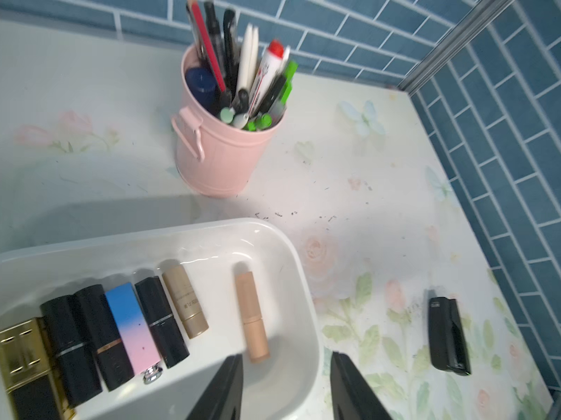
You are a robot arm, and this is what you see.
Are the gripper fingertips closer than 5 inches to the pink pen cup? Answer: no
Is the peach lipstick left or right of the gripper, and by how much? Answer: left: 1.4 inches
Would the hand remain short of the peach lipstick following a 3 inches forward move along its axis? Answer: yes
